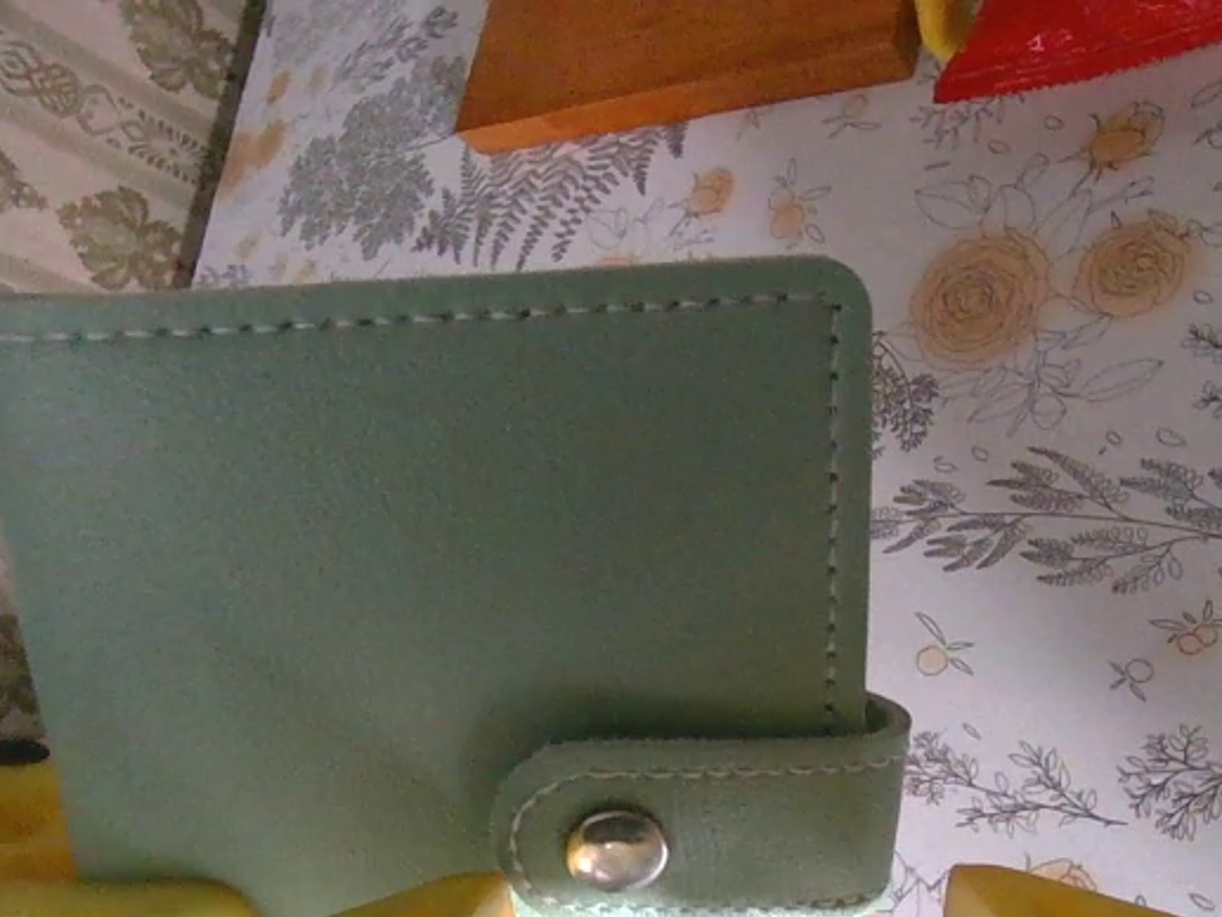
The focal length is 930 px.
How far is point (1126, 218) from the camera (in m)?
0.243
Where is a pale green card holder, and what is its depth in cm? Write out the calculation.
Location: (410, 577)
Endpoints: (50, 733), (862, 694)
Size in pixels = sqrt((862 - 50)**2 + (733 - 694)**2) = 813 px
True size ~ 7.7 cm
Depth = focal length * true size / size in pixels = 930 * 7.7 / 813 = 8.8 cm
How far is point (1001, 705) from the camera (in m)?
0.236
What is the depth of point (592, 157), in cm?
37.2
